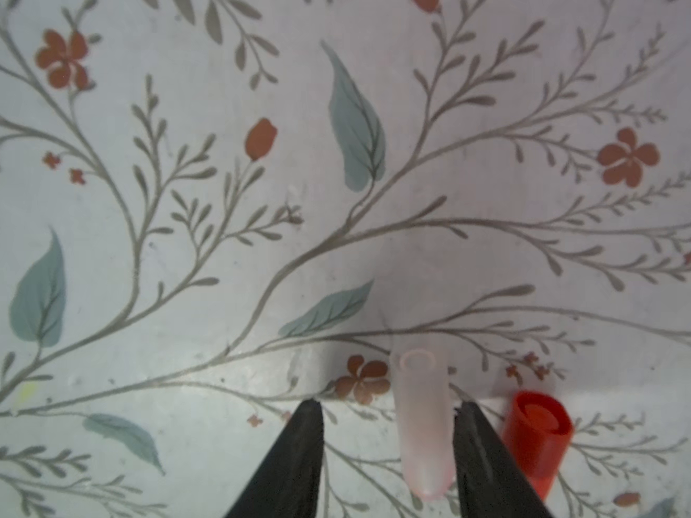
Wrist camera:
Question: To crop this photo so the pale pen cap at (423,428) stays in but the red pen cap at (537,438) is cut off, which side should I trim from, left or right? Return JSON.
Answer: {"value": "right"}

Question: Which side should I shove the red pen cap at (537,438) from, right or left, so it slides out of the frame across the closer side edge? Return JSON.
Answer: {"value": "left"}

